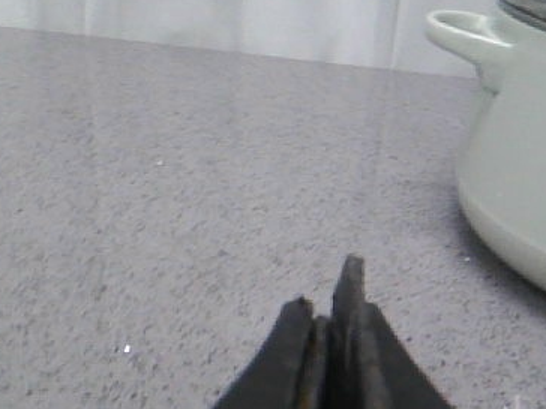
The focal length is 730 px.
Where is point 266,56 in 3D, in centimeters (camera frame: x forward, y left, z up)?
(77.5, 0.7, 15.6)

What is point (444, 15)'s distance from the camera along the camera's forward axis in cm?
39.2

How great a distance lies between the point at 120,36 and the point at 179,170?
1.126 feet

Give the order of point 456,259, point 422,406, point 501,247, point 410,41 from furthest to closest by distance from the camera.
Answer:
1. point 410,41
2. point 456,259
3. point 501,247
4. point 422,406

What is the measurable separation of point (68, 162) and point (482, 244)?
0.857 ft

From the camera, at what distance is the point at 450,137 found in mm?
581

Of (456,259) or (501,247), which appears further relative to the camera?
(456,259)

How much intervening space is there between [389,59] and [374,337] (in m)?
0.683

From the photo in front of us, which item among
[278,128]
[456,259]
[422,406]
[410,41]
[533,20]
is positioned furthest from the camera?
[410,41]

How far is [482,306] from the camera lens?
1.154ft

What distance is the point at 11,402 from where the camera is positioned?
10.89 inches

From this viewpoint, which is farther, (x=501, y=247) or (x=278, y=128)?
(x=278, y=128)

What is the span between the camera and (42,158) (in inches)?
18.92

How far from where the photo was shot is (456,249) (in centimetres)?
40.6

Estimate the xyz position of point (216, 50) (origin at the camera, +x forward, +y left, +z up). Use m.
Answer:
(0.775, 0.058, 0.162)

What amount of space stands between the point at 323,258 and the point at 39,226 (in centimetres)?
14.9

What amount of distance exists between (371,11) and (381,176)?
30.3cm

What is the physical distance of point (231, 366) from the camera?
30.0 cm

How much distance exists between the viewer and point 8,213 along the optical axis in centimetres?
40.9

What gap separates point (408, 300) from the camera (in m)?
0.354

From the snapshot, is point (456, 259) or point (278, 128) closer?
point (456, 259)

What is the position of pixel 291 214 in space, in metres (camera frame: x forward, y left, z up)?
(0.432, -0.011, -0.006)

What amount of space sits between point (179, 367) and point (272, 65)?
487 millimetres
